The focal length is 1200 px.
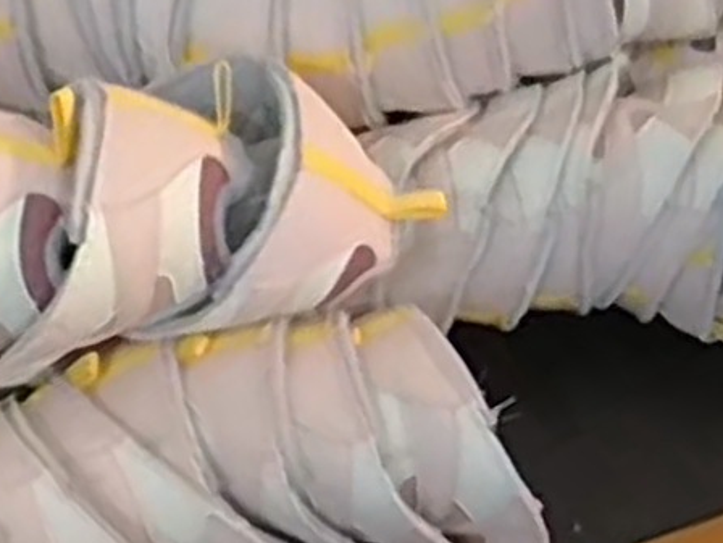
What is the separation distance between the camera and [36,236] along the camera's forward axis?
0.405 metres

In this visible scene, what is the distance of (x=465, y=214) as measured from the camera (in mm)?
504

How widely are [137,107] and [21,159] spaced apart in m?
0.044

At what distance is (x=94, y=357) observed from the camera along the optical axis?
17.50 inches

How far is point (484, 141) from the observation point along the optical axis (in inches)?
20.24

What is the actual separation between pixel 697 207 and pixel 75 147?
0.269 m

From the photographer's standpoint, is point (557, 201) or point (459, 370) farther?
point (557, 201)

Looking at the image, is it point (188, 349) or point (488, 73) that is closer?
point (188, 349)

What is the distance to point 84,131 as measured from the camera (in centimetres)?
41.3

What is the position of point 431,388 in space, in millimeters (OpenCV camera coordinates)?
(26, 43, 437)

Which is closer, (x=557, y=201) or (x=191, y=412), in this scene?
(x=191, y=412)

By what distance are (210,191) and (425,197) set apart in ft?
0.269

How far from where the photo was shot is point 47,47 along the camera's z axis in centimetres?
51.7

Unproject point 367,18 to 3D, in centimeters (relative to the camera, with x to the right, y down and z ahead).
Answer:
(0.2, -10.2, 49.4)

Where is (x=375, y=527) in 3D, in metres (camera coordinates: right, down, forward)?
(0.005, 0.095, 0.444)

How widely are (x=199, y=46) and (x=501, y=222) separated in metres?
0.145

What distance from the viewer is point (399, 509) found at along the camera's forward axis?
434mm

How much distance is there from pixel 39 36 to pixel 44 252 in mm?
145

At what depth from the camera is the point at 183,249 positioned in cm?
41.6

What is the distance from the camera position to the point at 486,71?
52.6cm

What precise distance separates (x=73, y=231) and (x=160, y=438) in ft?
0.276
